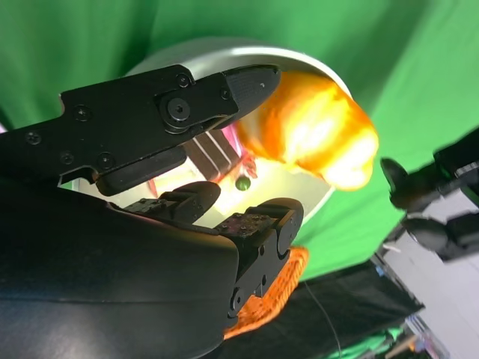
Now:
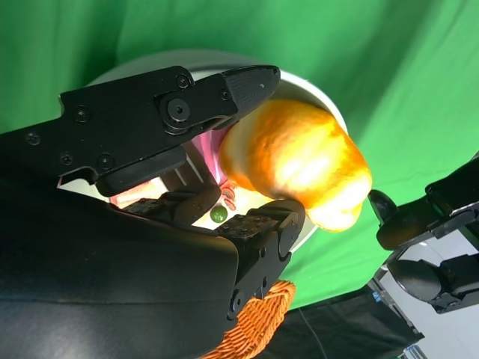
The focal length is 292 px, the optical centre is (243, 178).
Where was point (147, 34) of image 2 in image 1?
[178, 18]
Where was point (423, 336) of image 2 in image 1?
[424, 307]
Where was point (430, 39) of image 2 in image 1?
[436, 16]
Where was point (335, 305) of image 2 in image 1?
[340, 279]
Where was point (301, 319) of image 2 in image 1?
[308, 294]
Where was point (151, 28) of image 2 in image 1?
[182, 13]
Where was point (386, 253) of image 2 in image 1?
[390, 226]
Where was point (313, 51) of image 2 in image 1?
[326, 31]
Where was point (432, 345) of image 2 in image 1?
[432, 318]
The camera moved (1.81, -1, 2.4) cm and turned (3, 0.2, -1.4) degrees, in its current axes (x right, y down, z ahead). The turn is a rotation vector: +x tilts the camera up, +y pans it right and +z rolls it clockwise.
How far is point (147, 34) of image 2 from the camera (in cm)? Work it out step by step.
In image 1: (178, 18)
Lens distortion: small
With the camera's turn undone = (178, 18) rotated by (-3, -0.2, 1.4) degrees = (182, 36)
Shift in x = 182 - 147 = 35 px
Pixels from centre = 182 - 243 = -61 px
Depth = (focal length * move right - pixels from centre * move ahead) / shift = (292 * 1.81 - (-61) * 2.4) / 35 = (528.52 - (-146.4)) / 35 = 674.92 / 35 = 19.3 cm
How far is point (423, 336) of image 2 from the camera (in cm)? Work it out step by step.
In image 1: (424, 307)
Lens distortion: small
With the camera's turn undone = (424, 307) rotated by (-3, -0.2, 1.4) degrees = (424, 330)
Shift in y = 330 - 336 = -6 px, too small to triangulate
Estimated depth: about 93.3 cm
